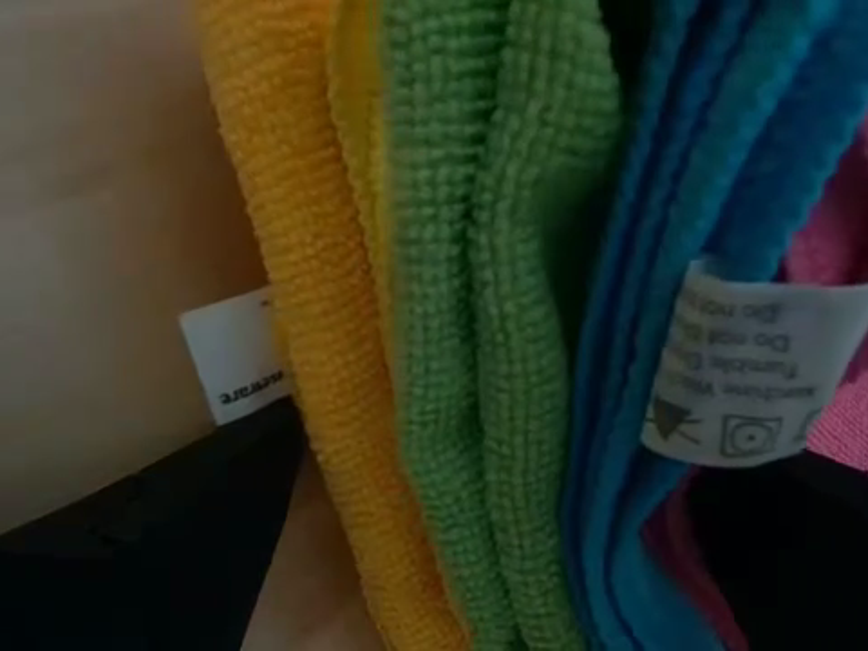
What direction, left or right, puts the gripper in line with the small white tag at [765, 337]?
right
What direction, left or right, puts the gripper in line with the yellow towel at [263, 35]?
left
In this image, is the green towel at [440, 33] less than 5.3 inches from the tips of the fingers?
Yes
